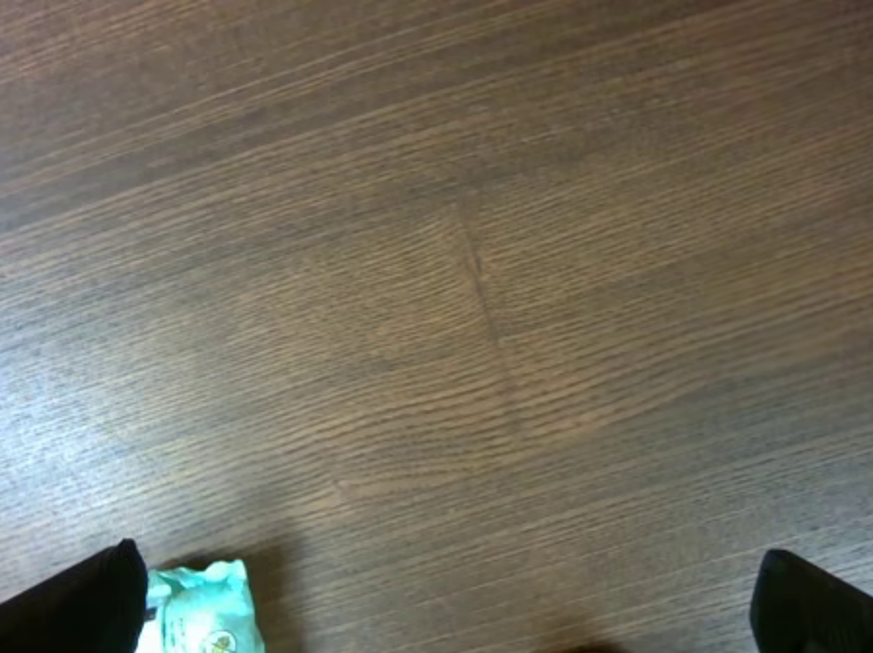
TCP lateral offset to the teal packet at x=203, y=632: 8.5 centimetres to the left.
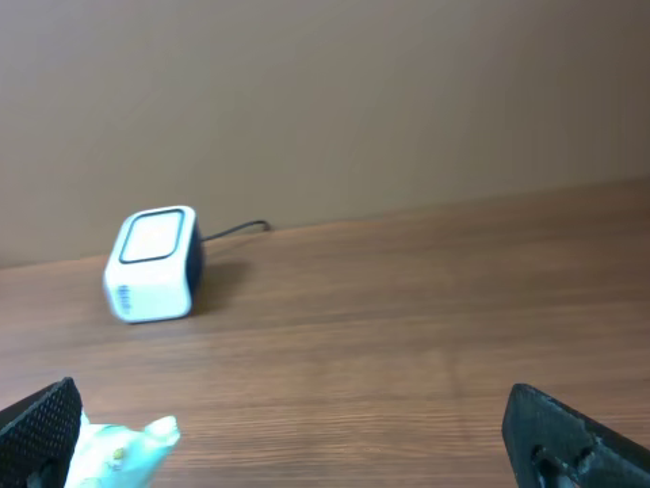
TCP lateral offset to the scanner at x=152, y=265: 15.1 centimetres to the left.
